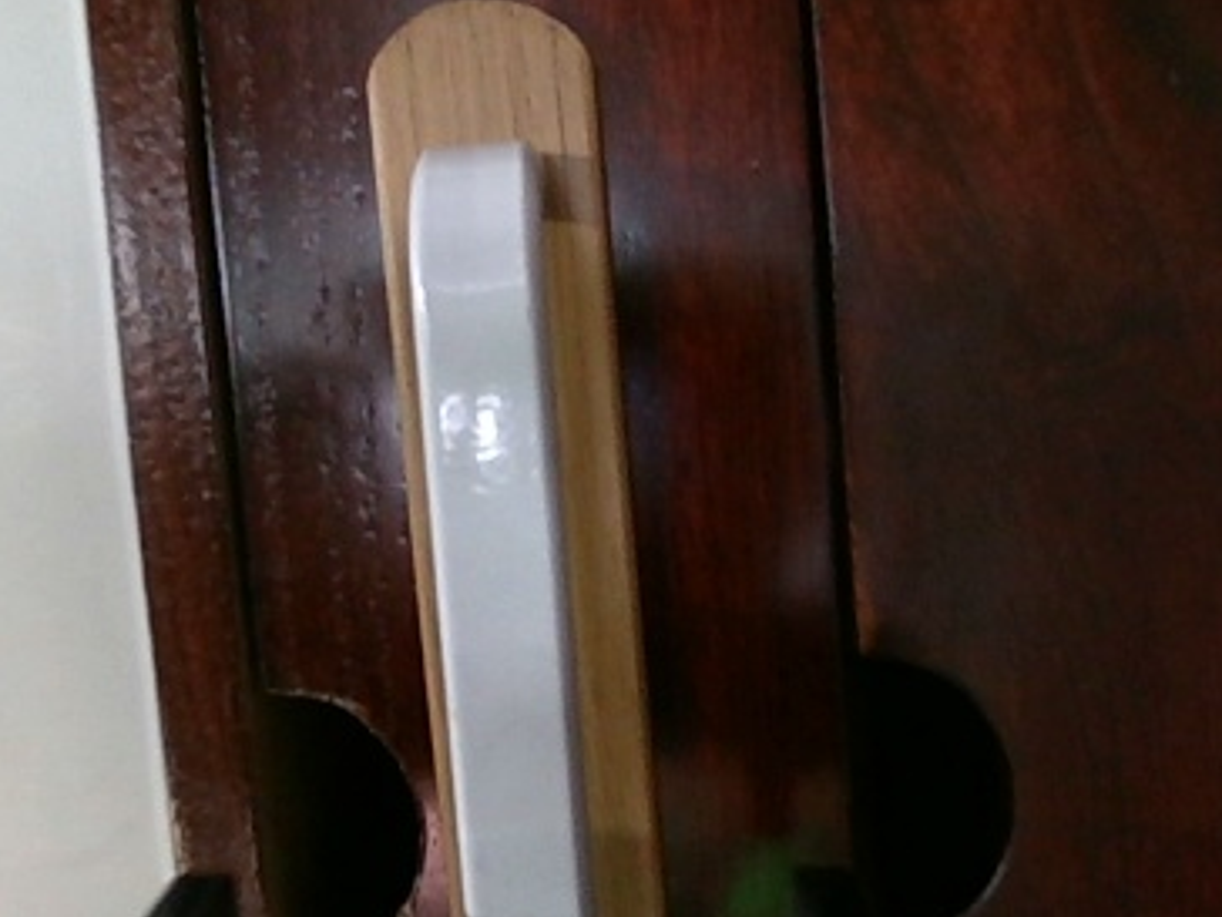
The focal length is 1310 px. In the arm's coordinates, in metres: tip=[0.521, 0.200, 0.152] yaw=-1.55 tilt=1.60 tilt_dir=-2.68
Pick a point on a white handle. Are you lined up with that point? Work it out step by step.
White handle: at (508, 623)
Where the gripper would land if lowered vertically: (609, 848)
Offset right in the image ≈ -0.037 m
Offset up in the image ≈ -0.002 m
Image right, in the arm's axes = (cos(yaw), sin(yaw)) = (cos(-1.55), sin(-1.55)) = (0.021, -1.000)
Image up, in the arm's axes = (-sin(yaw), cos(yaw)) = (1.000, 0.021)
Move = offset right × image right + offset up × image up = -0.037 × (0.021, -1.000) + (-0.002) × (1.000, 0.021) = (-0.003, 0.037) m
Target = tip + move = (0.521, 0.200) + (-0.003, 0.037) = (0.518, 0.237) m
Length of the move = √((-0.003)² + 0.037²) = 0.037 m
Lined up (within 0.02 m)? 0.037 ≥ 0.02, so no
